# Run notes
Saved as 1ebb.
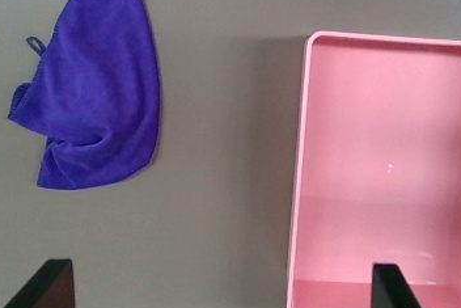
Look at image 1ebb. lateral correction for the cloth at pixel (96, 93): left
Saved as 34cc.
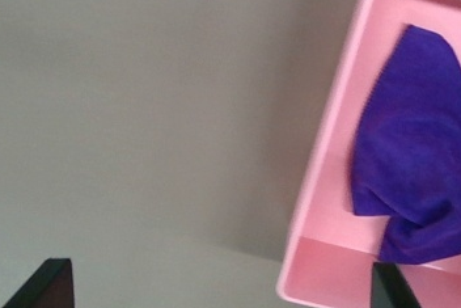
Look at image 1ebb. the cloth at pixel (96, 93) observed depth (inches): 22.2
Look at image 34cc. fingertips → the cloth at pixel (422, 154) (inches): 15.2
